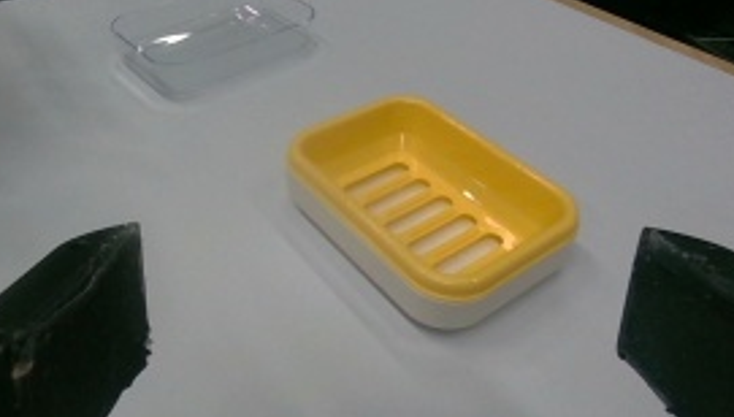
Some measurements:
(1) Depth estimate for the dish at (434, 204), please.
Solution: 31.2 centimetres
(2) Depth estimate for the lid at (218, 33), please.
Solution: 46.7 centimetres
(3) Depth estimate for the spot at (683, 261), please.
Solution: 8.0 centimetres
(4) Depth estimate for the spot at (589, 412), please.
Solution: 23.7 centimetres
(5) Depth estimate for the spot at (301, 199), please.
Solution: 29.8 centimetres
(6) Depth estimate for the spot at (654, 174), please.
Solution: 35.8 centimetres
